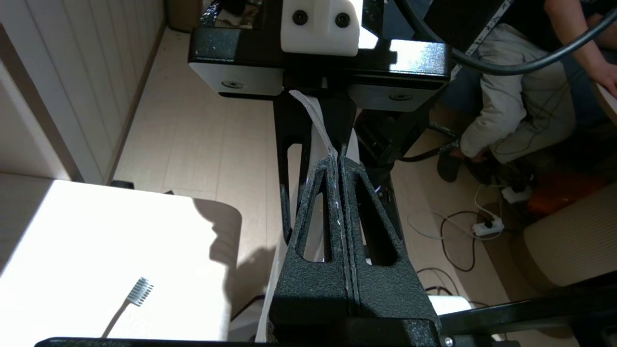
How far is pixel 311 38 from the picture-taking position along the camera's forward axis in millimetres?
135

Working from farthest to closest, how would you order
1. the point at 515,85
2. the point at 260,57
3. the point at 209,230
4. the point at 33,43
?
the point at 515,85 > the point at 33,43 > the point at 209,230 > the point at 260,57

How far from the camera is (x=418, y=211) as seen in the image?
1385 mm

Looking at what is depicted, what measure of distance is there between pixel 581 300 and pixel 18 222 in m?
0.466

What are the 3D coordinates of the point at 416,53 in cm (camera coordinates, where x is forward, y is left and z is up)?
(14.9, -5.0, 6.0)

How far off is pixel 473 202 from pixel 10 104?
164.1cm

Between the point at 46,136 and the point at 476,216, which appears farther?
the point at 476,216

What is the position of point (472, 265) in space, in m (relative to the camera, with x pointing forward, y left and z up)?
(1.315, -0.674, -0.362)

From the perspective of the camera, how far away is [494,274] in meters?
1.322

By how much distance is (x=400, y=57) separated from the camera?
149 mm

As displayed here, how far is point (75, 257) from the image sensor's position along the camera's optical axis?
1.002 feet

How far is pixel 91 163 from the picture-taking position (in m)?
0.945

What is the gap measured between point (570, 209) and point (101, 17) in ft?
5.695

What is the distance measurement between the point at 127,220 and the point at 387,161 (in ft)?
1.136

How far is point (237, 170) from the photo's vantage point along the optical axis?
127.6 centimetres

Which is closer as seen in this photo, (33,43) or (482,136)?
(33,43)

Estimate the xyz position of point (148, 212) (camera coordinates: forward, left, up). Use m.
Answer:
(0.351, 0.184, -0.037)

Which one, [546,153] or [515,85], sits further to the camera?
[546,153]

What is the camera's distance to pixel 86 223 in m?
0.325

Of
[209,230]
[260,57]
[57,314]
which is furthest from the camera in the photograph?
[209,230]

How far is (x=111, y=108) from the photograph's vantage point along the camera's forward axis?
3.432 ft

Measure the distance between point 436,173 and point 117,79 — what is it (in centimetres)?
141.5

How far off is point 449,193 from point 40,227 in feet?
4.959
